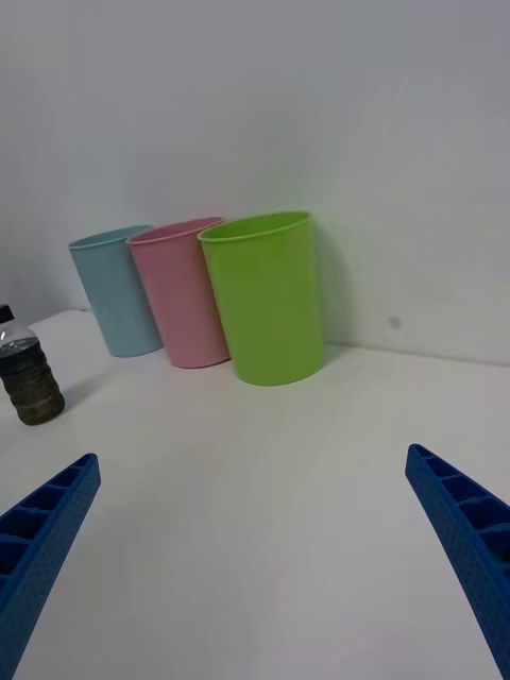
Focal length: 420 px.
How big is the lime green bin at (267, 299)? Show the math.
Physical span ≈ 25.5 cm
Opposite edges: (253, 216), (287, 384)
Span in pixels = √((287 - 253)² + (384 - 216)²) = 171 px
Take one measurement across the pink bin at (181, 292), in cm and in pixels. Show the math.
Physical span ≈ 25.1 cm
Opposite edges: (174, 224), (203, 367)
Span in pixels = √((203 - 174)² + (367 - 224)²) = 146 px
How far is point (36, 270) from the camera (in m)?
1.140
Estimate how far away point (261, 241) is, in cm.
49.6
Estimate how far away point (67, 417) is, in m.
0.620
